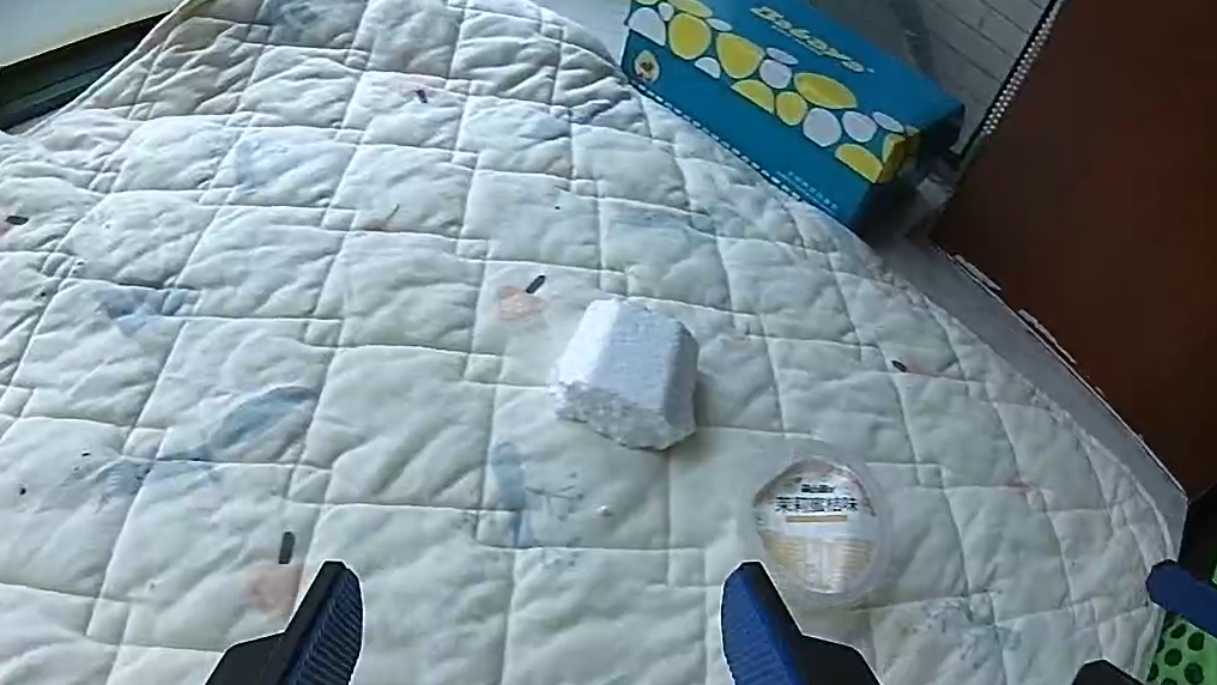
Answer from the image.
- the white foam block aperture needed: 2.3 inches.
- distant one of the white foam block, the blue shoebox: The blue shoebox.
